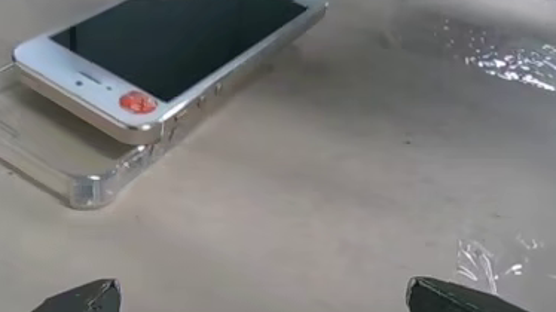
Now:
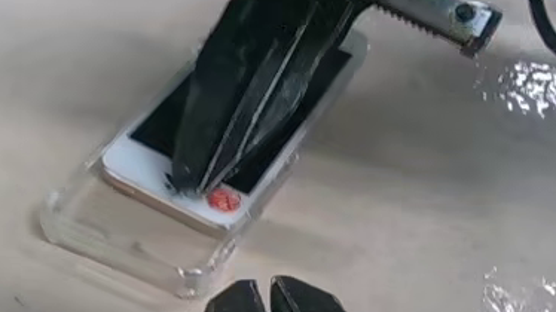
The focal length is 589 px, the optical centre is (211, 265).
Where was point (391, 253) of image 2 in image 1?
[360, 200]
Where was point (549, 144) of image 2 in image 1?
[519, 107]
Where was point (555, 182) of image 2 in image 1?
[526, 141]
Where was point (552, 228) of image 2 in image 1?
[525, 184]
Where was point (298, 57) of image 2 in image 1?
moved
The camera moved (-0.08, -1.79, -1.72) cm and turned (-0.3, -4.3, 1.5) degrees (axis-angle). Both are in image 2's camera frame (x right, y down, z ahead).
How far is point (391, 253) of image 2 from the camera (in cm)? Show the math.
Match in image 1: (360, 200)
Lens distortion: small
Without the rotation = (360, 200) rotated by (0.3, 4.3, -1.5) degrees = (406, 191)
Shift in y = 191 − 253 = -62 px
Pixels from centre = 191 − 265 = -74 px
Depth = (focal length × move down − pixels from centre × move ahead) / shift = (589 × (-1.79) − (-74) × (-1.72)) / (-62) = (-1054.31 − 127.28) / (-62) = -1181.59 / (-62) = 19.1 cm
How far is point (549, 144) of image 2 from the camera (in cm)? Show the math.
Match in image 1: (519, 107)
Lens distortion: small
Without the rotation = (519, 107) rotated by (0.3, 4.3, -1.5) degrees = (574, 88)
Shift in y = 88 − 144 = -56 px
Pixels from centre = 88 − 265 = -177 px
Depth = (focal length × move down − pixels from centre × move ahead) / shift = (589 × (-1.79) − (-177) × (-1.72)) / (-56) = (-1054.31 − 304.44) / (-56) = -1358.75 / (-56) = 24.3 cm
